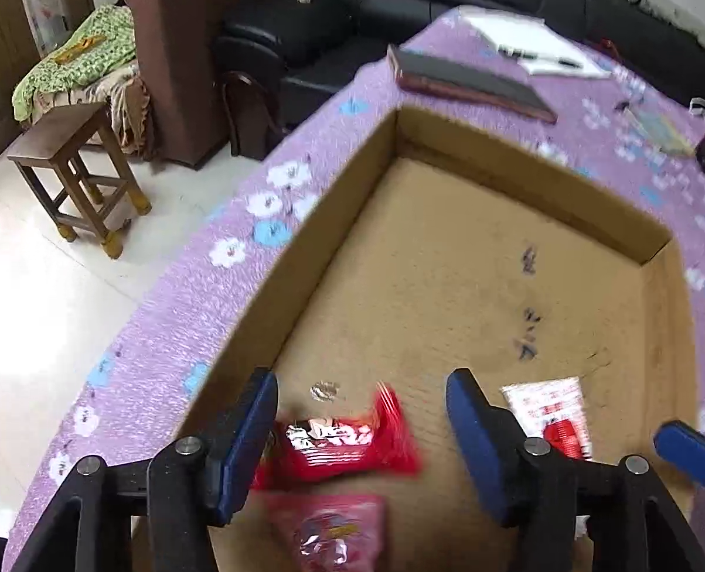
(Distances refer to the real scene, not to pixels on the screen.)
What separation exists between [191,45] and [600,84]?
112.1 cm

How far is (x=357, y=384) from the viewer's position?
14.7 cm

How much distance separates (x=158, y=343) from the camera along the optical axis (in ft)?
0.487

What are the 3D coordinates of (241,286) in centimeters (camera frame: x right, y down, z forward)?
(-5.2, 0.0, 16.4)

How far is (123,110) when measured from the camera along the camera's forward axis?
1.028m

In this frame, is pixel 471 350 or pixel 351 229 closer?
pixel 471 350

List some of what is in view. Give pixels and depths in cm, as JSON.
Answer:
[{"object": "red packet", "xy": [344, 442], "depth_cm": 11.8}, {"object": "pink packet", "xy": [338, 556], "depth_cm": 9.6}]

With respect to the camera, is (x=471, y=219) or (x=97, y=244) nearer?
(x=471, y=219)

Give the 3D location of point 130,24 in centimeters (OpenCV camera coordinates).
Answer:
(-126.8, -146.3, 132.7)

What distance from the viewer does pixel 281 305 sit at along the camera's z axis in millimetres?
143

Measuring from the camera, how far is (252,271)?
168 millimetres

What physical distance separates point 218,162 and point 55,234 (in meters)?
0.790

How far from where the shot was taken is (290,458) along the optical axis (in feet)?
0.377

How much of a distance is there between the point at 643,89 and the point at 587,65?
4.53 inches

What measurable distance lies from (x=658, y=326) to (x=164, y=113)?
1.386 m

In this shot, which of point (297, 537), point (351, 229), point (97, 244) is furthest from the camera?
point (97, 244)

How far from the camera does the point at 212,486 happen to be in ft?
0.218

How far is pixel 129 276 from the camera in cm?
104.5
